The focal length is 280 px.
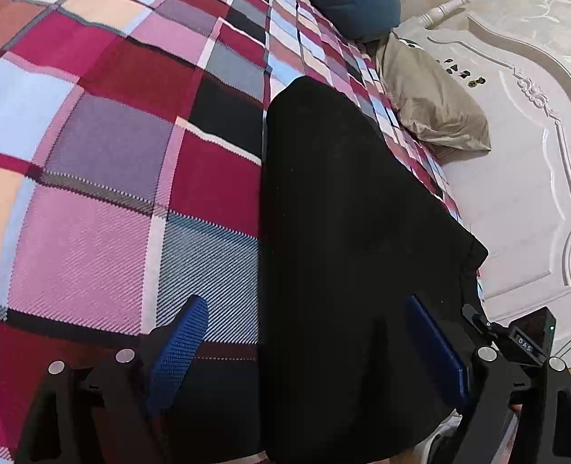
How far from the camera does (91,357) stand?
0.08m

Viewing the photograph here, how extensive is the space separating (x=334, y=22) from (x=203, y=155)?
68.6 centimetres

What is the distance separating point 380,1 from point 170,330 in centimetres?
83.3

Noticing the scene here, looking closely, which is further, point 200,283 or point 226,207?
point 226,207

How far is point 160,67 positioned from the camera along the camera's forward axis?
0.15m

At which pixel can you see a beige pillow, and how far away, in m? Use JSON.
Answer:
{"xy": [435, 102], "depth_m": 0.576}

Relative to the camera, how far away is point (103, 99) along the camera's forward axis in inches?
4.45

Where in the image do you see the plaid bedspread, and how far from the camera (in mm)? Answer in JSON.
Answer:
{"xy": [101, 124], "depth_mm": 111}

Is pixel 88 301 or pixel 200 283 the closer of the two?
pixel 88 301

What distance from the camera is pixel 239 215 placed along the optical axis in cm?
15.7

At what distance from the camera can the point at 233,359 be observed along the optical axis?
122mm

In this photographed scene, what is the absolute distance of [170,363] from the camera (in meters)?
0.08

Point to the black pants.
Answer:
[350, 237]

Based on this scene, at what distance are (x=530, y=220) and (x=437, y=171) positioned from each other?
31.0 cm

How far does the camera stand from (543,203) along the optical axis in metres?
0.50

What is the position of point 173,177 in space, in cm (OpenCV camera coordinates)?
(-5.9, -2.8, 13.4)

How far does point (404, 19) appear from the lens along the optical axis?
1.03 meters

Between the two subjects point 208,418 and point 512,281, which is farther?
point 512,281

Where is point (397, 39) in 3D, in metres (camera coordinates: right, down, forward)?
(0.361, -0.642, 0.699)

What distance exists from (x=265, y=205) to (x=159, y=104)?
3.58 inches
